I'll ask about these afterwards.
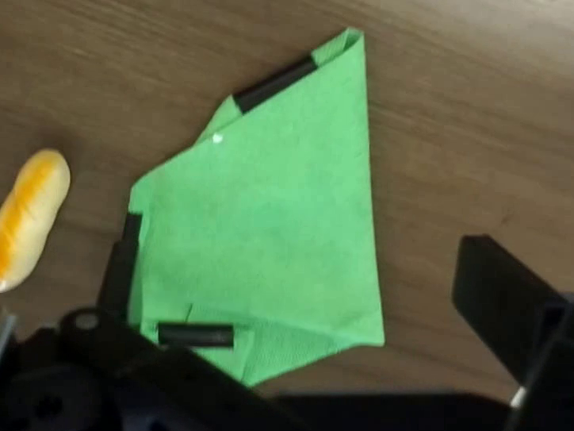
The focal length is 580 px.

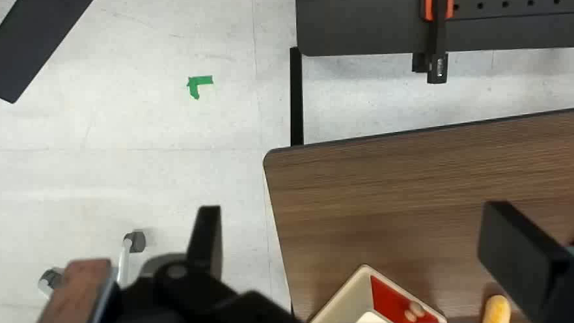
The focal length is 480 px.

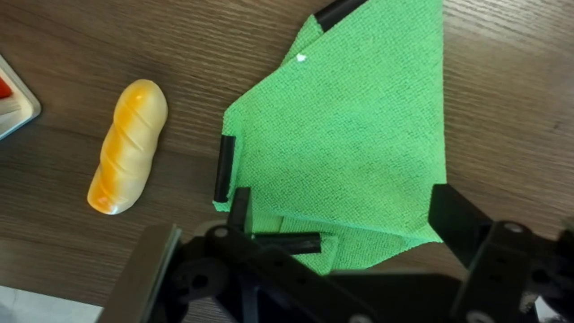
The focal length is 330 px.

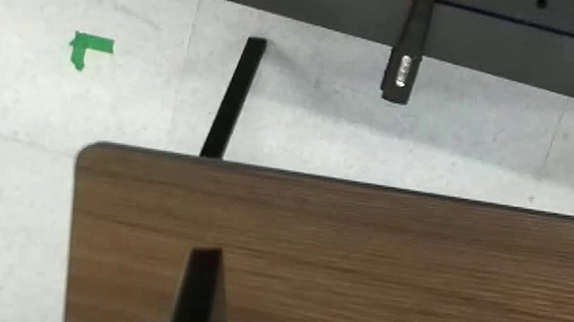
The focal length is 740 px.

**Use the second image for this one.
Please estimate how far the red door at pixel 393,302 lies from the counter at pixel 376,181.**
17 centimetres

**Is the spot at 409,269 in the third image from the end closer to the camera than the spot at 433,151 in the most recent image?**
yes

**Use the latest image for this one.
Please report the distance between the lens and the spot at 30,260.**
152 centimetres

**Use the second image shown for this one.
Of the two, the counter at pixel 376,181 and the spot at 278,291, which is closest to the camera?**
the counter at pixel 376,181

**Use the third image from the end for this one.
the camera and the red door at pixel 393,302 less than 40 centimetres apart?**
no

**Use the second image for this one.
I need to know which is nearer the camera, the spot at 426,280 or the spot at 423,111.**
the spot at 426,280

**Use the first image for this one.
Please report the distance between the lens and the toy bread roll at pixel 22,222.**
33 centimetres

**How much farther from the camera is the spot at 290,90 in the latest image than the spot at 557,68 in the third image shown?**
113 centimetres

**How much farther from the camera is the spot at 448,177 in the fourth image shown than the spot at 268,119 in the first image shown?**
97 centimetres

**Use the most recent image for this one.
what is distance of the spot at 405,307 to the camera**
56 centimetres

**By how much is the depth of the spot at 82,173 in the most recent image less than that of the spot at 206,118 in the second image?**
92 centimetres

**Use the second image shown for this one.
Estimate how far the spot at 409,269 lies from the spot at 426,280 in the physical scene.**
3 centimetres

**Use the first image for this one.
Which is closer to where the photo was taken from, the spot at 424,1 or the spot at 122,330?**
the spot at 122,330

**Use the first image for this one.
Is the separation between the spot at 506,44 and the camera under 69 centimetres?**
yes

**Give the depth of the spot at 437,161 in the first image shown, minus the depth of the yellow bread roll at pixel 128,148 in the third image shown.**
15 centimetres

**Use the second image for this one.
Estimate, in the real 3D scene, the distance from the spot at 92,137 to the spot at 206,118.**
41 centimetres

